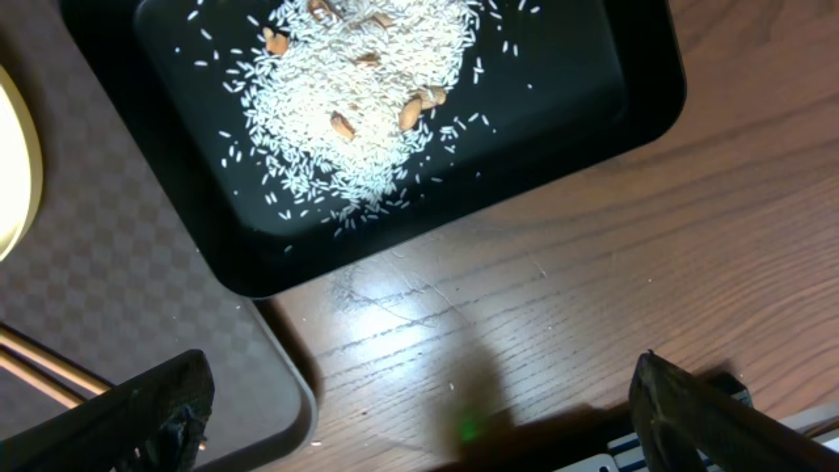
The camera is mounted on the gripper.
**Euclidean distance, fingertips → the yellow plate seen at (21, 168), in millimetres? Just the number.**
297

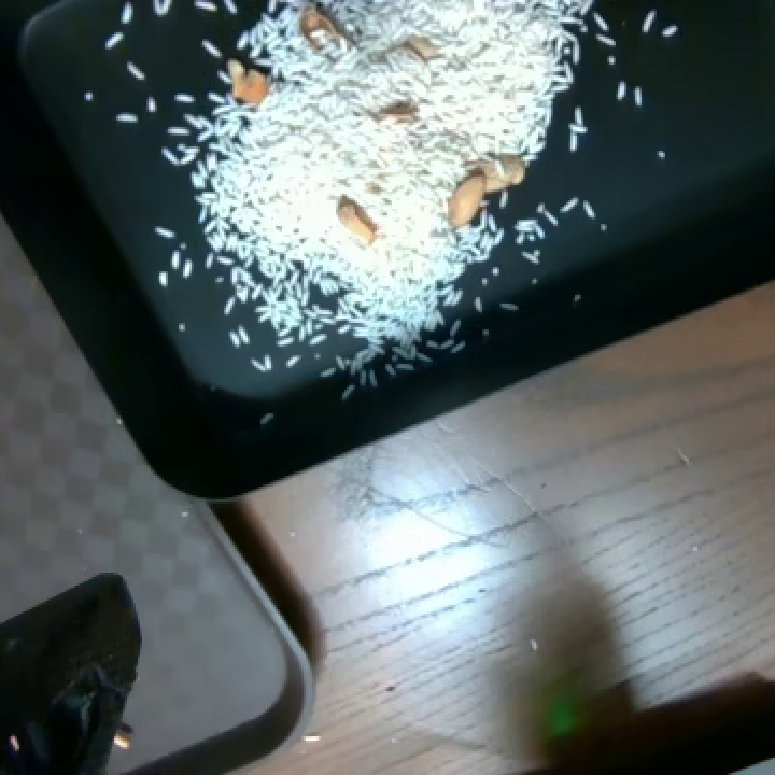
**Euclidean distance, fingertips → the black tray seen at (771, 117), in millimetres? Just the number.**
230

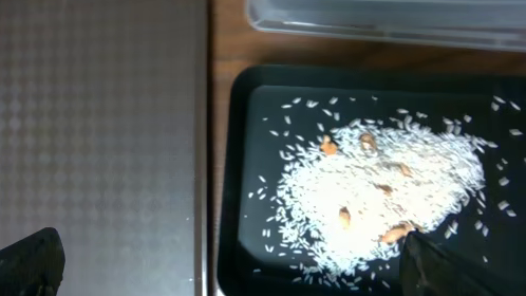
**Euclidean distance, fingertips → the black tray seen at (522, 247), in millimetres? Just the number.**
289

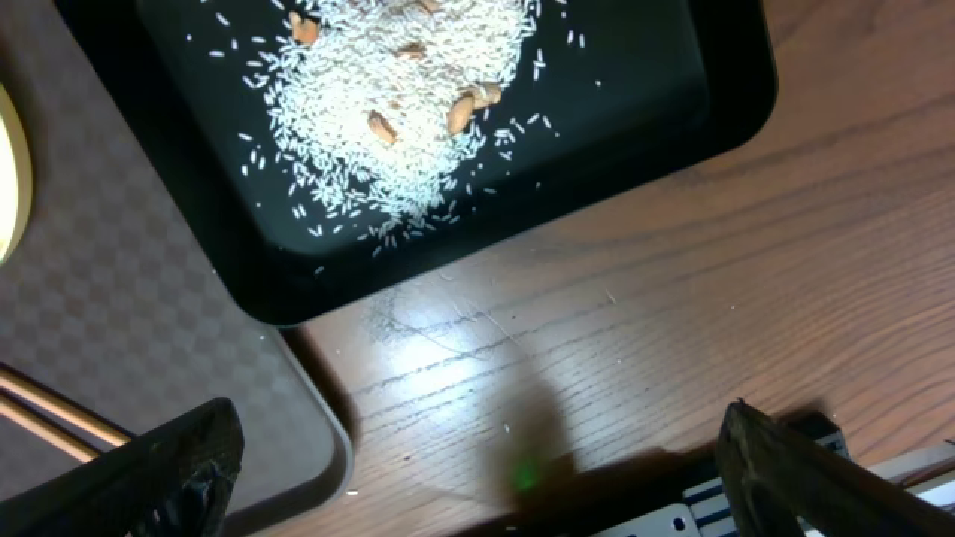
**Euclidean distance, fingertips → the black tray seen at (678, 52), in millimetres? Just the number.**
231

